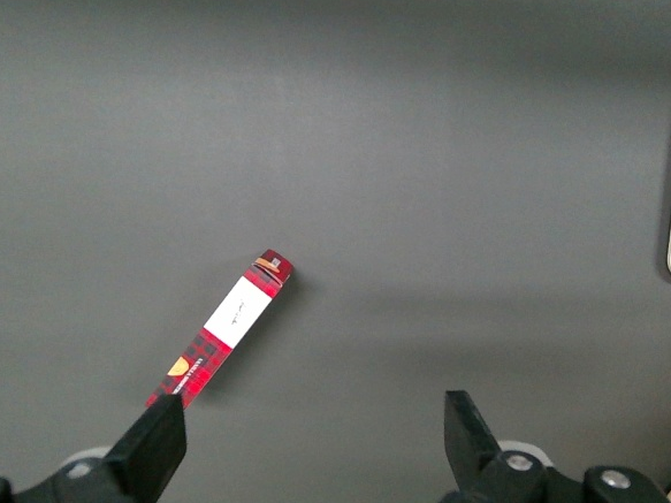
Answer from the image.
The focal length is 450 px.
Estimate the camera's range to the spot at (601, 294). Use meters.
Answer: About 0.554 m
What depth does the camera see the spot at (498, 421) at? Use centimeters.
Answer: About 62.3 cm
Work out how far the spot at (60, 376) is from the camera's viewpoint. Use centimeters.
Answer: About 58.0 cm
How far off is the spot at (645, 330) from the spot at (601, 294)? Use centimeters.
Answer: About 7.7 cm
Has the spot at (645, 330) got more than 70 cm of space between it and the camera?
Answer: No
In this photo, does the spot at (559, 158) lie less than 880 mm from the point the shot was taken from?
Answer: Yes
